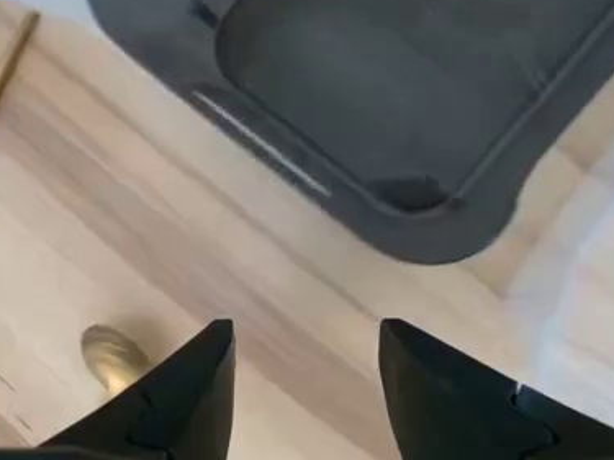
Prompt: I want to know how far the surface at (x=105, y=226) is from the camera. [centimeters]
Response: It's roughly 24.2 centimeters from the lens.

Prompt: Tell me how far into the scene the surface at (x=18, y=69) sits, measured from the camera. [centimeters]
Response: Its depth is about 24.5 centimeters.

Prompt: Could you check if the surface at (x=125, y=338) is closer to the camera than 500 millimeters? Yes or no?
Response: Yes.

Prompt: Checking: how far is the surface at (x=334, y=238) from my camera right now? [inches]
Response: The camera is 9.0 inches from the surface at (x=334, y=238).

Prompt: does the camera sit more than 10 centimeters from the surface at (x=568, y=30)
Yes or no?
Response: Yes.

